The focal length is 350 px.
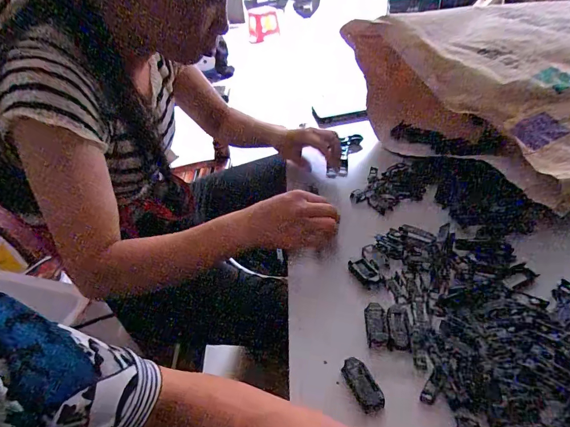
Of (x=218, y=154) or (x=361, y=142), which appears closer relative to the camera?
(x=361, y=142)

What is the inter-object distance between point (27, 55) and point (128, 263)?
0.267 m

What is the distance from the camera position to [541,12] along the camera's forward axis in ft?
2.539

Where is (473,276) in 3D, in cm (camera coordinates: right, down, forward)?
(22.1, 7.4, 41.3)

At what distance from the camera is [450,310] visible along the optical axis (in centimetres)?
37.8

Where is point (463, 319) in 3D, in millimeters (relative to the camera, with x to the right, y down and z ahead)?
(185, 110, 366)

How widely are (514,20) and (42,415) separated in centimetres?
95.4

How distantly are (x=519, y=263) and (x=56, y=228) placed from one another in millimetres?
570

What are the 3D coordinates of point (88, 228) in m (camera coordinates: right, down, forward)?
(-0.248, 0.019, 0.445)

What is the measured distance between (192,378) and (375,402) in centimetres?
16.3

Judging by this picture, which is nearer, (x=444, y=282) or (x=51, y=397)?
(x=51, y=397)

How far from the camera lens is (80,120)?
403 millimetres

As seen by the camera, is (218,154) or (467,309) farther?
(218,154)

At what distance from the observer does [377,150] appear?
0.662 metres

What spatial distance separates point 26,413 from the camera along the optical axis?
200 mm

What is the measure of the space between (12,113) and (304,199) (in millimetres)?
336

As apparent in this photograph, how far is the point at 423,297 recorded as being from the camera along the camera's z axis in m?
0.401

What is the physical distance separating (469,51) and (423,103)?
10.8cm

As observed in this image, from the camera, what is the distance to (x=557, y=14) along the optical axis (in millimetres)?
766

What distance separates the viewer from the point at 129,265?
468mm

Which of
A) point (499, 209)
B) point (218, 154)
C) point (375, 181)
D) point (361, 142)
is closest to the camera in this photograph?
point (499, 209)

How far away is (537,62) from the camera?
22.52 inches

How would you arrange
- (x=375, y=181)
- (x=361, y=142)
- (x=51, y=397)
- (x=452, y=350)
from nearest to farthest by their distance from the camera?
(x=51, y=397), (x=452, y=350), (x=375, y=181), (x=361, y=142)
